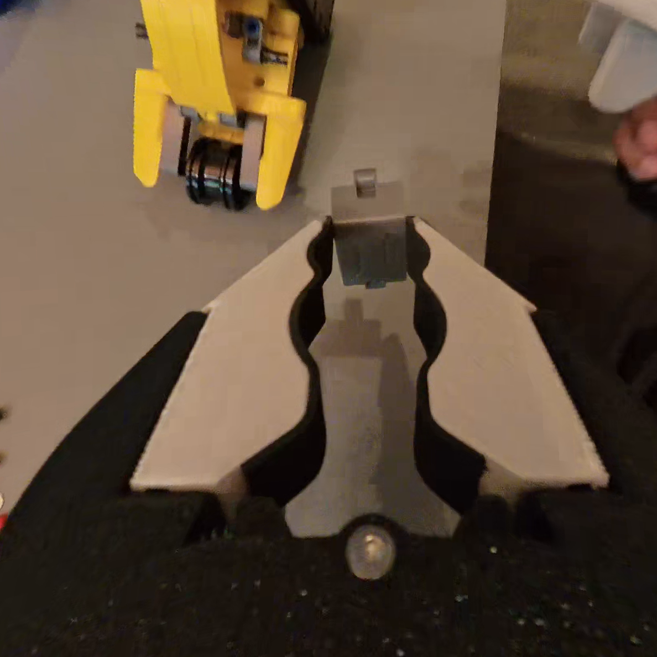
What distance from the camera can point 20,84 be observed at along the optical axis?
0.755ft

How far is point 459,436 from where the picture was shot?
0.231 ft

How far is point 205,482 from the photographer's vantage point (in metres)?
0.069

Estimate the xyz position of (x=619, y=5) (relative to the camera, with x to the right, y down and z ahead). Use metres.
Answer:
(0.097, -0.107, 0.125)

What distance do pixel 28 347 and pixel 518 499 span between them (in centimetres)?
20.5

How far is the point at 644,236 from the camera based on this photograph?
308 mm

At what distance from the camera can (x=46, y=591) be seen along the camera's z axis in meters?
0.060

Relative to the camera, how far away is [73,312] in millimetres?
205

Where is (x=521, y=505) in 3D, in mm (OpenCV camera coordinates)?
(28, 24, 65)

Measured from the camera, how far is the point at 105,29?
9.29 inches

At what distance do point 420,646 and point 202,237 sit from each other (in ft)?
0.623

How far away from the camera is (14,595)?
0.197 feet

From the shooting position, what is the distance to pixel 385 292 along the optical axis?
0.201 meters

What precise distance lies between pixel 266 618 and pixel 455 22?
0.286 m

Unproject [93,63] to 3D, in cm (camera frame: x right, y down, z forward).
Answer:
(-12.3, -14.1, 23.2)
